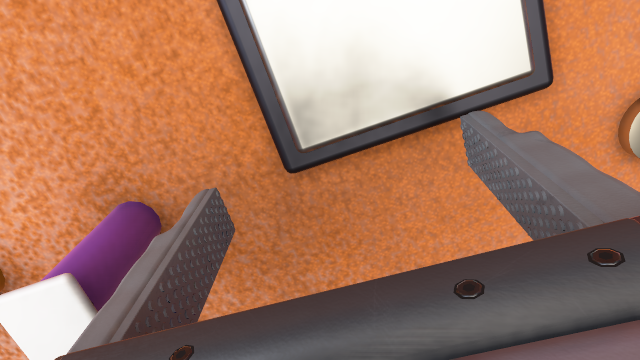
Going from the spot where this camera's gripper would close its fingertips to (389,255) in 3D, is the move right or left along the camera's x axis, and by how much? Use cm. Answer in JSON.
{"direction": "right", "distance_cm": 3.1}

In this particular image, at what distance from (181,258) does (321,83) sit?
10.0cm

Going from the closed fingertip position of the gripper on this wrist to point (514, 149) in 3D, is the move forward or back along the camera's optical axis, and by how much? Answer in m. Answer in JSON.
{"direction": "back", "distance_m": 0.057}

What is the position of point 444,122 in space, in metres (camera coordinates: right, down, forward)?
(0.062, -0.029, 0.205)

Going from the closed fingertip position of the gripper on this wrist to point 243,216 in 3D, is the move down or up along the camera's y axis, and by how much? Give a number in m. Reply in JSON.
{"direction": "down", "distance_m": 0.022}

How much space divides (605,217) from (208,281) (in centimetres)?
12.6

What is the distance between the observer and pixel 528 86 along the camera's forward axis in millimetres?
197

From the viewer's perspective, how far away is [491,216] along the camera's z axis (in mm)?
233

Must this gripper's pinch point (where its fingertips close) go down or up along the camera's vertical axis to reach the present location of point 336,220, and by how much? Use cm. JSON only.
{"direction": "down", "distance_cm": 2.4}

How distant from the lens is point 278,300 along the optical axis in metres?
0.25

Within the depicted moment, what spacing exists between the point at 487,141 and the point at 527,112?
87 millimetres

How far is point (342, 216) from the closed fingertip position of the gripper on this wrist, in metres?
0.05

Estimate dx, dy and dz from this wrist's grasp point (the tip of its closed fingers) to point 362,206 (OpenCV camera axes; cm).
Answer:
(1.4, 1.6, 4.3)

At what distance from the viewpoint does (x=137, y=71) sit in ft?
0.65

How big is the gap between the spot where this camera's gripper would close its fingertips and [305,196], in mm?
45

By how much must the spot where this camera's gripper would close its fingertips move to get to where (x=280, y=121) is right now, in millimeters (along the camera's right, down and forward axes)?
(-28, -27, 15)

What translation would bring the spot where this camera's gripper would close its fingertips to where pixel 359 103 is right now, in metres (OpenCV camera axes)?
(0.009, -0.035, 0.009)

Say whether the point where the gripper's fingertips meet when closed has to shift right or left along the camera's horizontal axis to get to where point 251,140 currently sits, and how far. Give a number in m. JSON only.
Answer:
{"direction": "left", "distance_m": 0.045}

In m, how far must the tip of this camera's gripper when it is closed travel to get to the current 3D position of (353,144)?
0.03

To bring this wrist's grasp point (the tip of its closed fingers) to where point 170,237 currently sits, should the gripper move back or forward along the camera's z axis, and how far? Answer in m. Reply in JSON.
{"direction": "back", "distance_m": 0.037}
